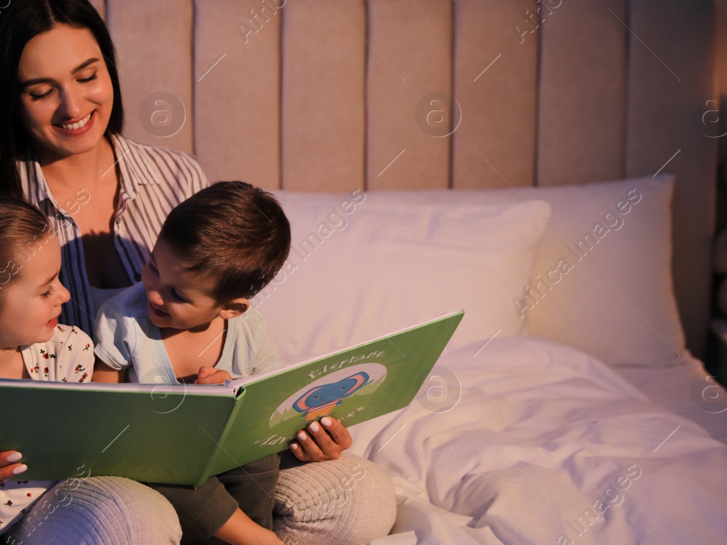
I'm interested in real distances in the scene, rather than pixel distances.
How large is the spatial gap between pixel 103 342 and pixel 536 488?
2.30 ft

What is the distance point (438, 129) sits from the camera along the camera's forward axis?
7.06 ft

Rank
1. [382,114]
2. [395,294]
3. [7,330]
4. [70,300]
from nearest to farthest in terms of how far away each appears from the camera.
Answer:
[7,330] → [70,300] → [395,294] → [382,114]

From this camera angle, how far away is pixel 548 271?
6.64 ft

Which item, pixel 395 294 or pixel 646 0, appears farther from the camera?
pixel 646 0

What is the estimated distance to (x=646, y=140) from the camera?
2198 millimetres

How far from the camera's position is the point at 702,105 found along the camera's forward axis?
86.5 inches

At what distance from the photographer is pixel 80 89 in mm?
1404

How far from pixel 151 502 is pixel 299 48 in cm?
128

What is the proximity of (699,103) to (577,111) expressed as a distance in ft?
1.00

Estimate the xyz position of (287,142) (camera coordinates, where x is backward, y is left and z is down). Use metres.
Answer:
(-2.11, 0.19, -0.32)

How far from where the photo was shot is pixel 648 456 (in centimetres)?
147

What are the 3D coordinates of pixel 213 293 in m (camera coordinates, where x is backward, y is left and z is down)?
(-1.23, 0.22, 0.03)

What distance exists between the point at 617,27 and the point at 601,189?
414mm

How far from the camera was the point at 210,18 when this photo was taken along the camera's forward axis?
80.1 inches

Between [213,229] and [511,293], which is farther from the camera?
[511,293]

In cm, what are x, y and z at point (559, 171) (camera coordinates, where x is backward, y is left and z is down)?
(-220, -50, -26)

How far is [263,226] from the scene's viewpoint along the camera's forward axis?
1264 mm

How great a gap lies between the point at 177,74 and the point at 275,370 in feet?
3.97

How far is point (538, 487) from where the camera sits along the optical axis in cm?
133

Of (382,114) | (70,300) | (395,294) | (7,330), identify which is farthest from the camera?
(382,114)

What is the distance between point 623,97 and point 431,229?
674 millimetres

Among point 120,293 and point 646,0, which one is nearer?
point 120,293
